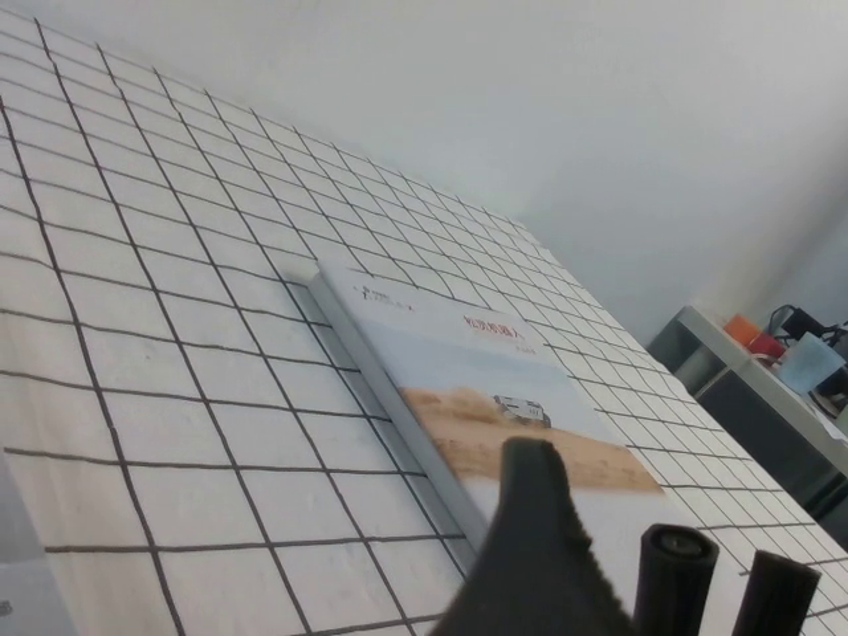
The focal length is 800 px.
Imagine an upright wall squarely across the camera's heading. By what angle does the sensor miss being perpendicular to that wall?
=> 69°.
